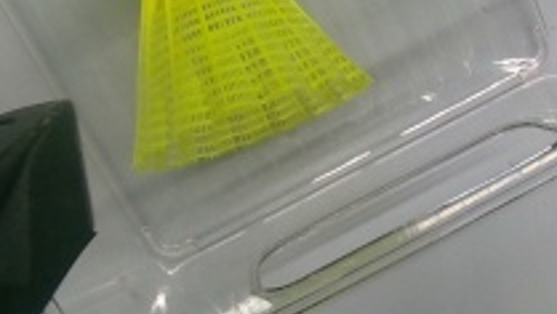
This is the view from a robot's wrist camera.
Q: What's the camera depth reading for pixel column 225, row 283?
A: 0.198 meters.
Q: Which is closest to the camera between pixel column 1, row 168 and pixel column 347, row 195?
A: Pixel column 1, row 168.
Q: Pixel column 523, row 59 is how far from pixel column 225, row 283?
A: 0.128 meters.
